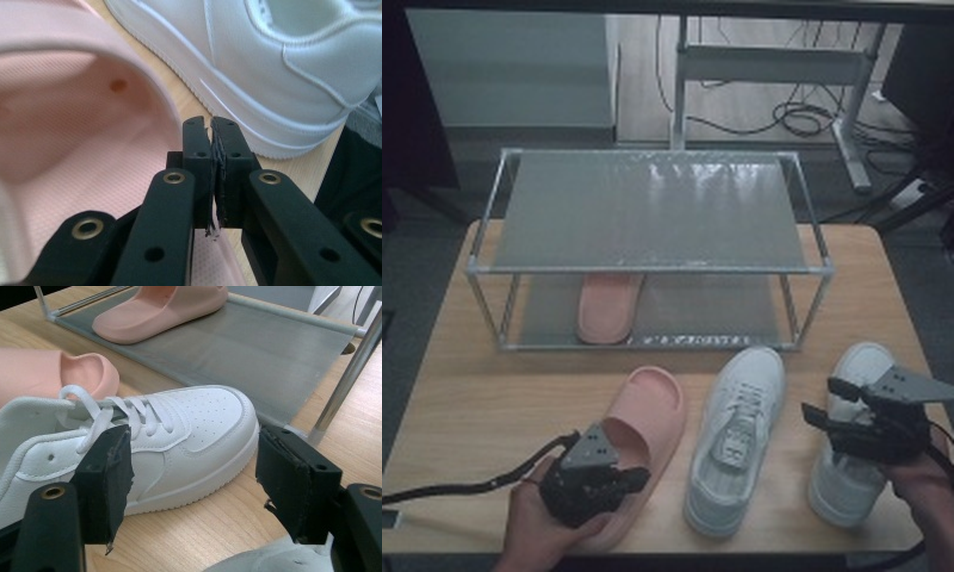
Input: Estimate depth: the white sneaker at pixel (171, 434). Use cm. Leave out the unit.
Output: 18.2
Input: Estimate depth: the spot at (311, 480). Use cm. Leave out the unit.
Output: 7.3
Input: Estimate depth: the spot at (197, 554). Use cm. Leave out the unit.
Output: 19.4
Input: Estimate depth: the spot at (129, 365). Use cm. Leave out the unit.
Output: 35.8
Input: Estimate depth: the spot at (264, 509). Use cm. Leave out the unit.
Output: 21.9
Input: Estimate depth: the spot at (279, 331). Use cm. Leave out the unit.
Output: 41.5
